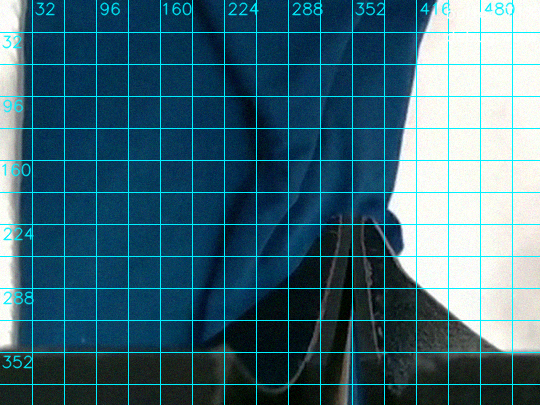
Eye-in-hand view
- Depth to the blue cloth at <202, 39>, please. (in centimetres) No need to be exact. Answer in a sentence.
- As far as I can tell, the blue cloth at <202, 39> is 30cm from the camera.
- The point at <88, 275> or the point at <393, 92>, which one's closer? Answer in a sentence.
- Between the point at <393, 92> and the point at <88, 275>, the one closer to the camera is the point at <88, 275>.
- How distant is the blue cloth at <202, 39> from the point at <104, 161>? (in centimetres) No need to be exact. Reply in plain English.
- Straight-line distance, the point at <104, 161> to the blue cloth at <202, 39>: 7cm.
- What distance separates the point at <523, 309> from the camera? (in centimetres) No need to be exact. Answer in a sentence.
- The estimated depth of the point at <523, 309> from the camera is 47cm.
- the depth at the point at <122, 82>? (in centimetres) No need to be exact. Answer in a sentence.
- The point at <122, 82> is at a depth of 28cm.
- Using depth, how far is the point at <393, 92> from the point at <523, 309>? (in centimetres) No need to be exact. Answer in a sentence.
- The 3D distance between the point at <393, 92> and the point at <523, 309> comes to 21cm.
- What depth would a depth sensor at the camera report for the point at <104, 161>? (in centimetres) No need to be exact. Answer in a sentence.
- From where the picture was taken, the point at <104, 161> is about 29cm away.
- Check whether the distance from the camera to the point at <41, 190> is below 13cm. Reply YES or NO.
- NO
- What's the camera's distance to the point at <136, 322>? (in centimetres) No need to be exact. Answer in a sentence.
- From the lens, the point at <136, 322> is about 32cm away.
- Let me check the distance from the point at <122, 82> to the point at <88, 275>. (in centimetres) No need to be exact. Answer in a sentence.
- The distance from the point at <122, 82> to the point at <88, 275> is 8cm.
